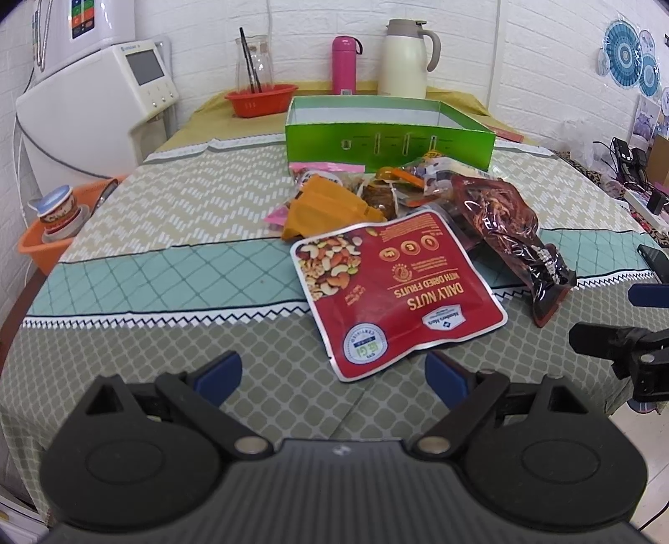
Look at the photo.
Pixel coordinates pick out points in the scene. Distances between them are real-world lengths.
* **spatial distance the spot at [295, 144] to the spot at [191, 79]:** 0.642 m.
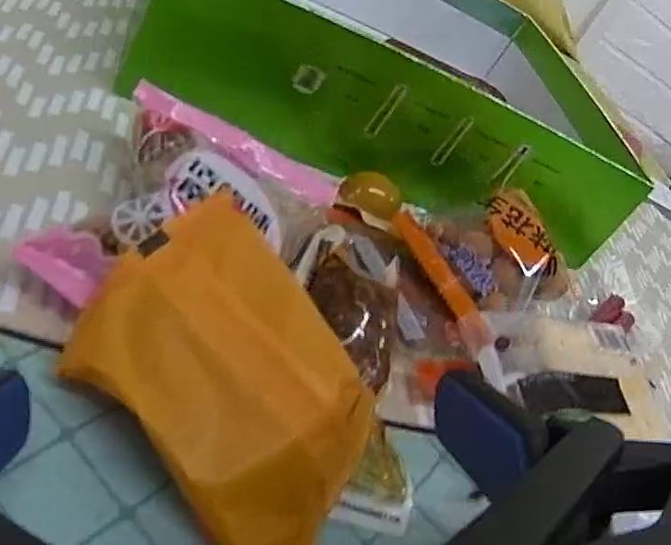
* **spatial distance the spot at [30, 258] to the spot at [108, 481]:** 0.065 m.
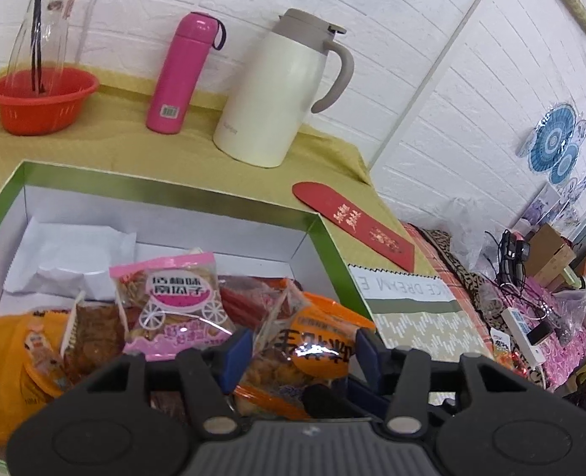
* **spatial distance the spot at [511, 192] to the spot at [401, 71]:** 0.724 m.
